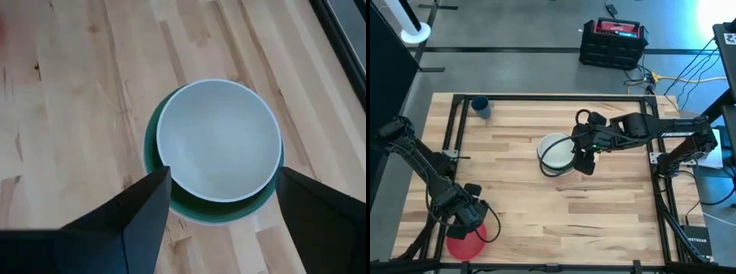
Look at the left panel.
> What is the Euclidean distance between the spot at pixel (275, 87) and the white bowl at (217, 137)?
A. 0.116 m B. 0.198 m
B
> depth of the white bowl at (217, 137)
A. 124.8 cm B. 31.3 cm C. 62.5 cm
B
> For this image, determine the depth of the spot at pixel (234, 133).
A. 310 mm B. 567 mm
A
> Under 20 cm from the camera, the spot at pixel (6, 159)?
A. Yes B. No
B
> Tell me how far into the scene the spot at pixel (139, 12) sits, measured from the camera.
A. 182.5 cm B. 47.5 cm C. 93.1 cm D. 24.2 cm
B
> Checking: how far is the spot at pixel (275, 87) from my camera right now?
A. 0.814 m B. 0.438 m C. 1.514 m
B
